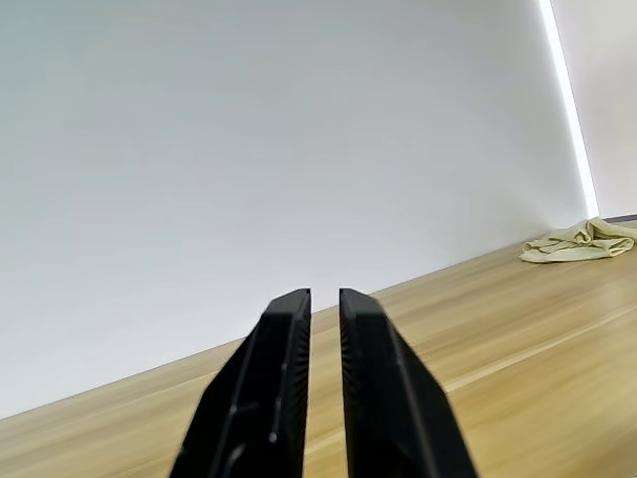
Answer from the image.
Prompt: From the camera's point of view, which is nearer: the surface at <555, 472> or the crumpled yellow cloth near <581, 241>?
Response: Of the surface at <555, 472> and the crumpled yellow cloth near <581, 241>, the shallower in depth is the surface at <555, 472>.

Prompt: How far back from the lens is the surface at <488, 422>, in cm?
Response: The surface at <488, 422> has a depth from the camera of 25.0 cm.

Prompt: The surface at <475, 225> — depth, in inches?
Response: The z-distance from the camera to the surface at <475, 225> is 31.8 in.

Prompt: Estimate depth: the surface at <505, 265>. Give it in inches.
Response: Seen from the camera, the surface at <505, 265> lies at a depth of 26.6 in.

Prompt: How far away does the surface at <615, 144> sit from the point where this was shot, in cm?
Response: Along the camera's viewing axis, the surface at <615, 144> is 81.5 cm out.

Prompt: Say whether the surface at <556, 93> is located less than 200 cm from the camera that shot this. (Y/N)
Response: Y

